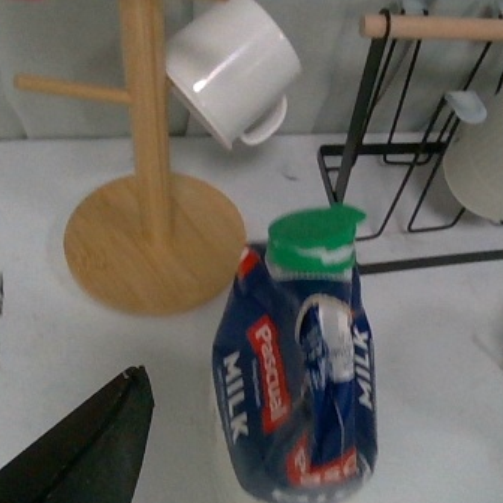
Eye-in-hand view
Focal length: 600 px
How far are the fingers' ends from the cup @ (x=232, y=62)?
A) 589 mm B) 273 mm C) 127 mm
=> B)
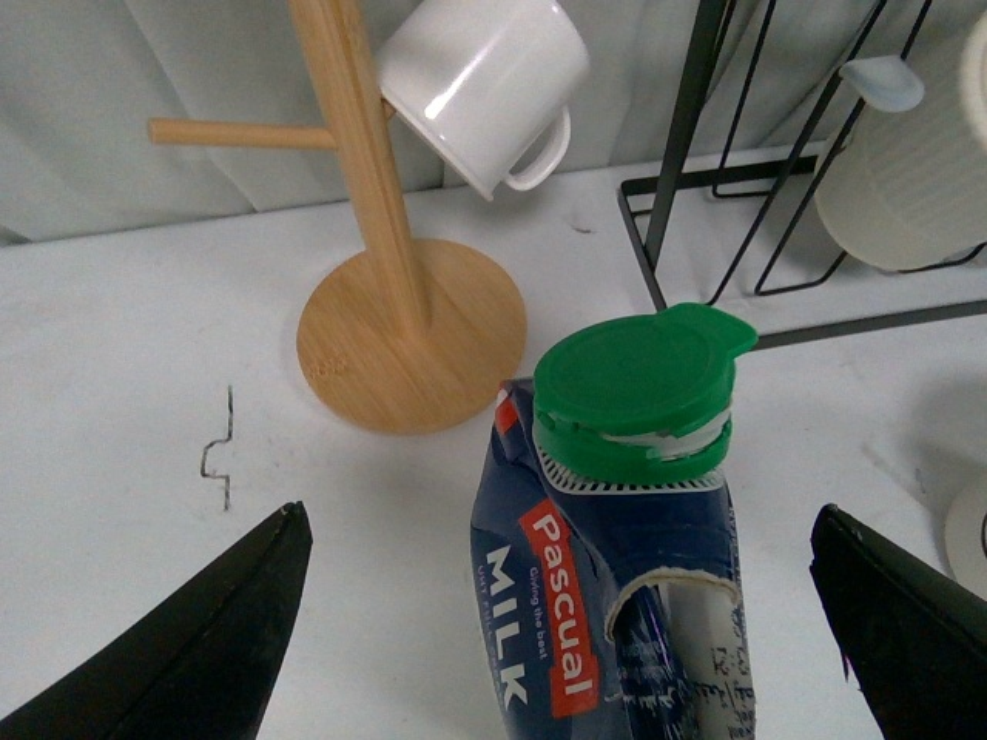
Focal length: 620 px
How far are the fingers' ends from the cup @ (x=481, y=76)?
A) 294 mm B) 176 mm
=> B)
